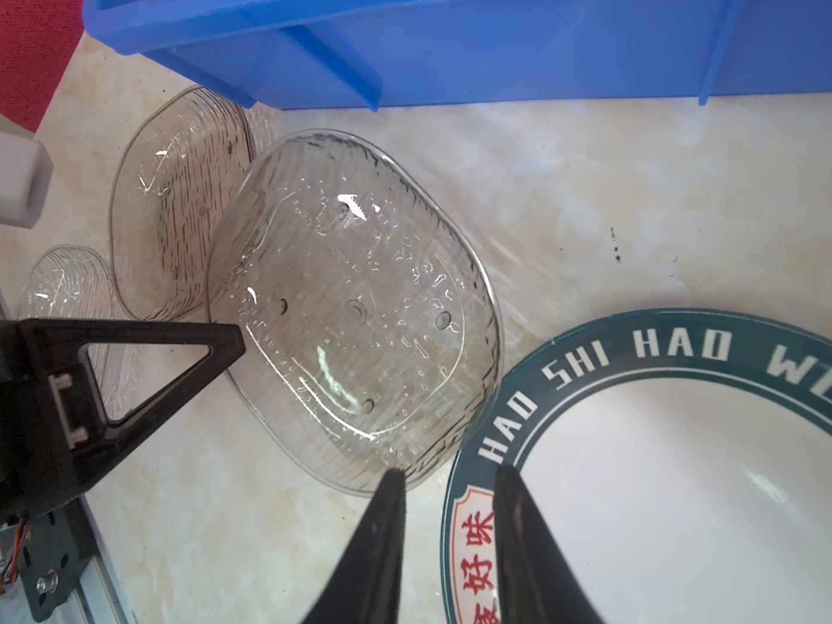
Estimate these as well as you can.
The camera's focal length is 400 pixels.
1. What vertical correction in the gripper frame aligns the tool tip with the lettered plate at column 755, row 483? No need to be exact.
down 4 cm
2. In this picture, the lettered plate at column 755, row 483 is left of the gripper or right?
right
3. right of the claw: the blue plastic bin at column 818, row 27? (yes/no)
yes
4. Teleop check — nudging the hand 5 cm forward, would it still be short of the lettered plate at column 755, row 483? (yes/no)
no
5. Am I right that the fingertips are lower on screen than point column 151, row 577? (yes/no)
no
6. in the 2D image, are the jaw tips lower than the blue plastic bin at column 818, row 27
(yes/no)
yes
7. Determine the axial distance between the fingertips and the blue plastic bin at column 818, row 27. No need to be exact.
7 cm
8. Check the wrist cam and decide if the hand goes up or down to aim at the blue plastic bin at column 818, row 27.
up
